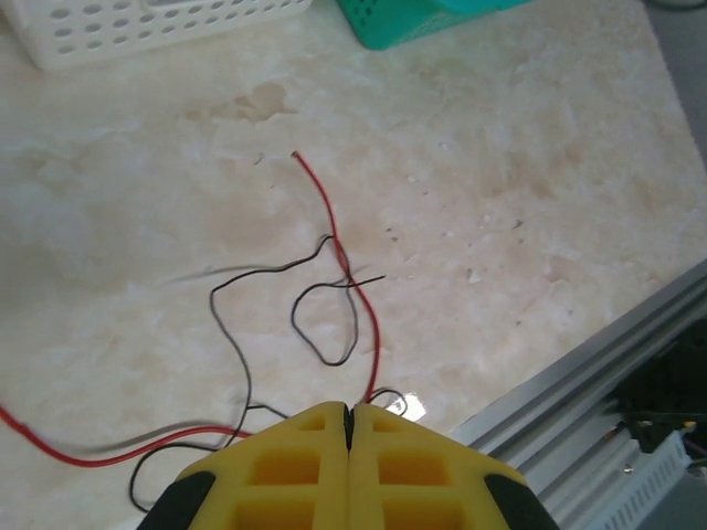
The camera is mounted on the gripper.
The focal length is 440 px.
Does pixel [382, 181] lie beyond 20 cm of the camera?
yes
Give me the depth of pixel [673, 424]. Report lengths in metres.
It's roughly 0.433 m from the lens.
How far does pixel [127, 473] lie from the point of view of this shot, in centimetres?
I'd say 23.3 cm.
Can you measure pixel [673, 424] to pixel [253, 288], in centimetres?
roughly 44.2 cm
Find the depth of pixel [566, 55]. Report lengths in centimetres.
48.3 cm from the camera.
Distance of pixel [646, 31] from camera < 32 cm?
no
